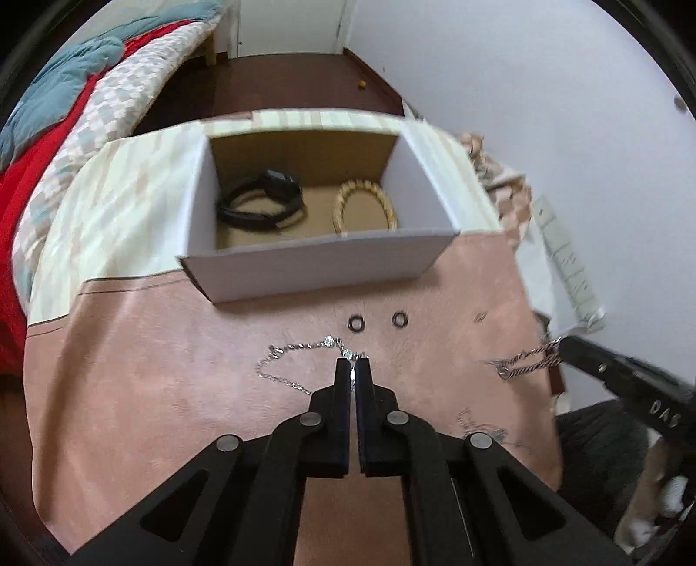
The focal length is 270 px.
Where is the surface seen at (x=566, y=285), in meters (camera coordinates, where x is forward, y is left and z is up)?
(0.616, -0.660, 0.030)

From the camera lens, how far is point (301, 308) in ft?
0.66

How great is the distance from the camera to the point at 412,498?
47 mm

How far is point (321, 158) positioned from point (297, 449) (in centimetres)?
23.1

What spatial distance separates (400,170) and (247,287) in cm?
16.9

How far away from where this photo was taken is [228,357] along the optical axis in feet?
0.57

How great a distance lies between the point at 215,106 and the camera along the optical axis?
96.8cm

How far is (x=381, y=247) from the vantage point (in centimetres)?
16.9

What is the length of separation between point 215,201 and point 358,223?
13.1cm

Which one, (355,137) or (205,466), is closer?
(205,466)

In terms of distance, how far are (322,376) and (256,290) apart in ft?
0.26

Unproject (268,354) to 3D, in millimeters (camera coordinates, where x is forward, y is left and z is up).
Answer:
(182, 58, -42)

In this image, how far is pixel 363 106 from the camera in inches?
45.76

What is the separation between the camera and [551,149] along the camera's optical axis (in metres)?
0.54

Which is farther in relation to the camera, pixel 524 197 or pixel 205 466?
pixel 524 197

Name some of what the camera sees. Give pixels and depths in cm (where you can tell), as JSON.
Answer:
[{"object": "black strap watch", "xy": [261, 203], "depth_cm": 22.9}, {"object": "thin silver chain", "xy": [329, 341]}, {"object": "pink cloth", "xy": [174, 370], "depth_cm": 15.9}, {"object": "beaded bracelet", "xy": [366, 205]}, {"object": "small earring", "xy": [480, 317], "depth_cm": 23.2}, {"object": "white cardboard box", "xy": [322, 266], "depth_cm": 17.3}]

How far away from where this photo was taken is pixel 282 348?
185 millimetres
